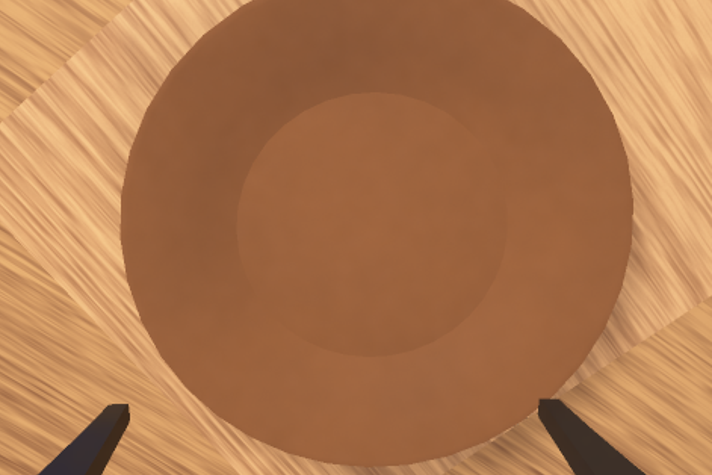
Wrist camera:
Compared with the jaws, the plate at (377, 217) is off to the right.
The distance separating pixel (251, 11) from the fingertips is 167 millimeters.
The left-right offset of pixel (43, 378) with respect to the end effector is 140 millimeters left.
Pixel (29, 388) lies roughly 235 millimeters from the fingertips.
